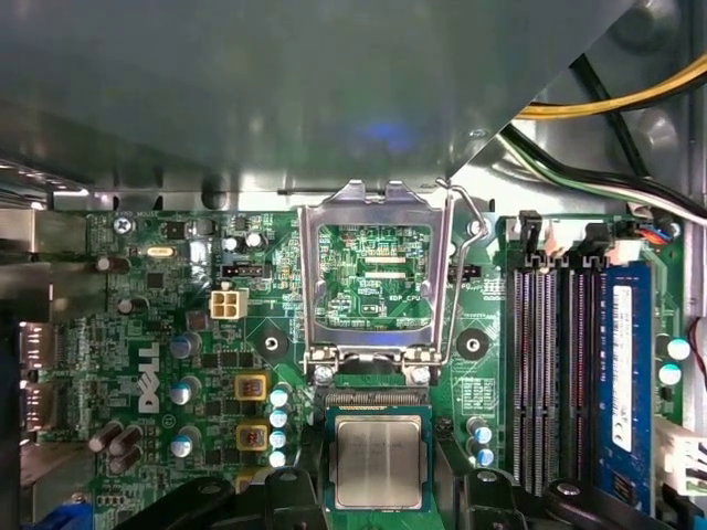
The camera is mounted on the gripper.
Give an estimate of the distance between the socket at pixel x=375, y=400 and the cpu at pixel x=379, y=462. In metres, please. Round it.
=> ~0.02 metres
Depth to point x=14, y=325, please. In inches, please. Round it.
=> I'd say 4 inches.
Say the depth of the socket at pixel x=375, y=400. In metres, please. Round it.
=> That's 0.16 metres.
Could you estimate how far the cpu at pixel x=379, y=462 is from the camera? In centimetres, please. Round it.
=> That's 15 centimetres.
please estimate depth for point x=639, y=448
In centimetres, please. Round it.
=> It's 14 centimetres away.
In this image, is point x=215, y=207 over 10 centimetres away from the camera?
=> Yes
